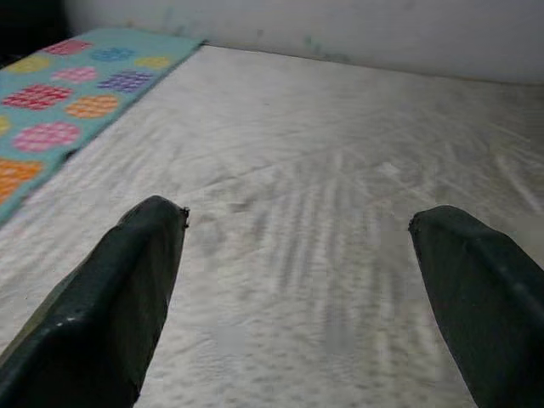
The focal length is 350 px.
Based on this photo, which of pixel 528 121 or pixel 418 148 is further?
pixel 528 121

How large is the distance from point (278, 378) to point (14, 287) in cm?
37.5

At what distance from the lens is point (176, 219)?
0.310 feet

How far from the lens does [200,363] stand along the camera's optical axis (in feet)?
1.348

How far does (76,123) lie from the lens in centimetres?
80.5

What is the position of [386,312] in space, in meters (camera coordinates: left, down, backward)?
(-0.158, 0.152, -0.480)

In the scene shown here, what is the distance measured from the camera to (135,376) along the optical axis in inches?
2.81

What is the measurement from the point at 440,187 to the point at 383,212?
0.171m

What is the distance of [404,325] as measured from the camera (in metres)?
0.467

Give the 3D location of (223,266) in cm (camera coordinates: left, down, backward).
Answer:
(7.1, 9.6, -52.1)

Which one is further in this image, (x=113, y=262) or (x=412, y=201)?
(x=412, y=201)

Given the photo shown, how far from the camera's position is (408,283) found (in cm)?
52.3

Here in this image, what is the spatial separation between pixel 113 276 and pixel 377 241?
563 mm

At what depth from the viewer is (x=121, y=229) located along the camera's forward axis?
7.5cm

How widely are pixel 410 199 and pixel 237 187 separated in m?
0.337

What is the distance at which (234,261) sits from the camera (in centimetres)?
52.9

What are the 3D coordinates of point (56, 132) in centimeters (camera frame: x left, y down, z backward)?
(47.8, -15.6, -77.1)

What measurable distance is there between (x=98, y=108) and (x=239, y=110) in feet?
1.149

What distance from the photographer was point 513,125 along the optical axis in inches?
38.00

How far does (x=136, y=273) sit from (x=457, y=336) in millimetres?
73

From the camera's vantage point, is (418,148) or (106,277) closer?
(106,277)

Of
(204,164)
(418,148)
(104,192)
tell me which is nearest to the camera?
(104,192)

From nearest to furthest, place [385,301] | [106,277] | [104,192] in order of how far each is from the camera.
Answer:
[106,277], [385,301], [104,192]
